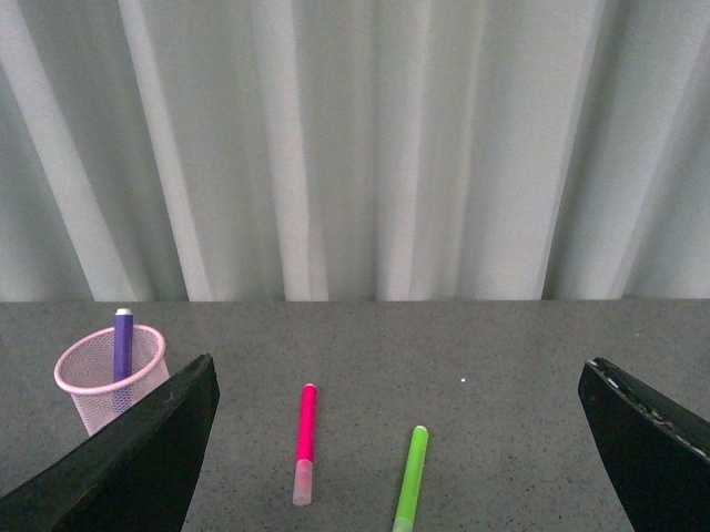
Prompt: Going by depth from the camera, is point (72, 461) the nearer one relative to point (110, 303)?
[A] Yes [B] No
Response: A

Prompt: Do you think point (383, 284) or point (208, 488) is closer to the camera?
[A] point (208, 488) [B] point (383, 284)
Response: A

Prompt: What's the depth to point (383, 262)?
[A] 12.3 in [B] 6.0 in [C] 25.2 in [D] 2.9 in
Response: C

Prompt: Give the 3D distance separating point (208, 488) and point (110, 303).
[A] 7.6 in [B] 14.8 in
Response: B

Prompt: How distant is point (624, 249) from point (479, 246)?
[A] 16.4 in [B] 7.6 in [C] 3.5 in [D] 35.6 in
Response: B

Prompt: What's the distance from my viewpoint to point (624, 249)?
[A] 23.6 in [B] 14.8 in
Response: A

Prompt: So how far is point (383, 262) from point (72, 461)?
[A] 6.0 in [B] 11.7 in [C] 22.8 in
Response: C

